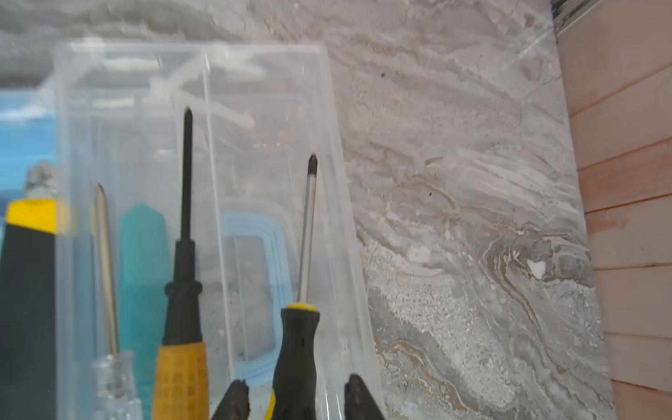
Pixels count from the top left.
The estimated depth of point [500, 266] from the camera is 33 cm.
The distance separating point [345, 155] and point [558, 116] is roughly 27 cm.
Of point [447, 390] and point [194, 285], nearest the camera position is point [194, 285].
As far as I can tell, point [345, 155] is 30 cm from the camera.
